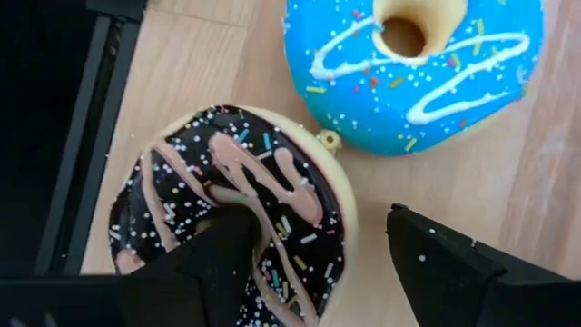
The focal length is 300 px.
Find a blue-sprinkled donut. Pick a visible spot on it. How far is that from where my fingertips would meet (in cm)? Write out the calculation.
Where the fingertips would meet: at (319, 215), depth ≈ 10.9 cm
Blue-sprinkled donut: at (396, 101), depth ≈ 8.7 cm
Forward = object depth − fingertip depth = 8.7 − 10.9 = -2.2 cm
Right of the fingertips ≈ 2.1 cm
Down from the fingertips ≈ -3.7 cm
Distance = √(forward² + right² + down²) = √((-2.2)² + 2.1² + (-3.7)²) = 4.8 cm
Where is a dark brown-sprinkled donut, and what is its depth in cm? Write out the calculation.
Pixel: (234, 154)
Edge pixels: (134, 165), (347, 258)
Span in pixels = √((347 − 134)² + (258 − 165)²) = 232 px
True span ≈ 7.0 cm
Distance = focal length × true span ÷ span in pixels = 300 × 7.0 ÷ 232 = 9.1 cm
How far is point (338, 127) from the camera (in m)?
0.094
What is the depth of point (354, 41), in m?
0.087
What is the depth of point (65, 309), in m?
0.035
